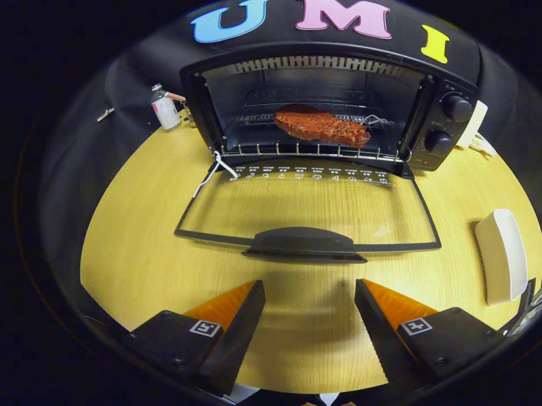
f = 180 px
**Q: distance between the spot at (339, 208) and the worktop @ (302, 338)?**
17.1 cm

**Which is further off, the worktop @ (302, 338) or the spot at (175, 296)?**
the spot at (175, 296)

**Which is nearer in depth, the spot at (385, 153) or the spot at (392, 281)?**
the spot at (392, 281)

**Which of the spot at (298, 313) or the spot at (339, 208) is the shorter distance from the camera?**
the spot at (298, 313)

